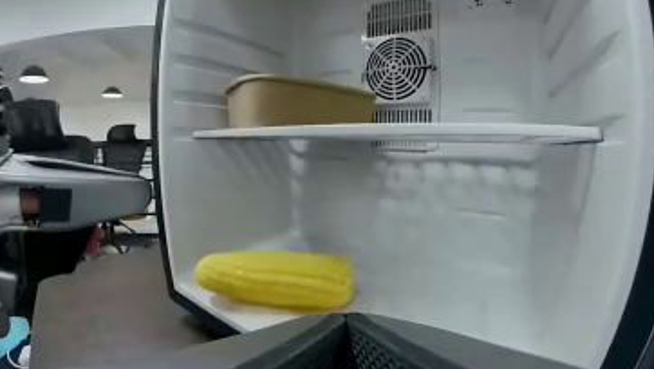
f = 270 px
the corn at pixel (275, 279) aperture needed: 52 millimetres.
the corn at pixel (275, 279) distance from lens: 230 millimetres.
